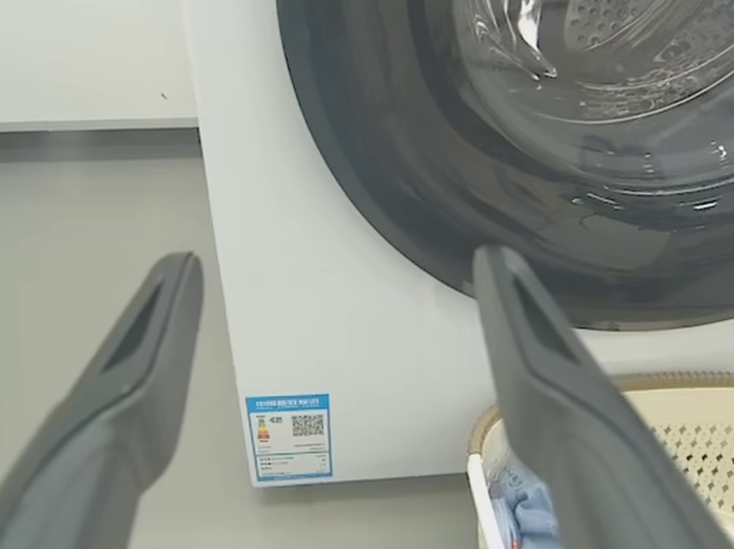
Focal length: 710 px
The picture puts the small blue label at 288,419 at a depth of 57.3 centimeters.
The small blue label at 288,419 is roughly 6.7 centimeters across.
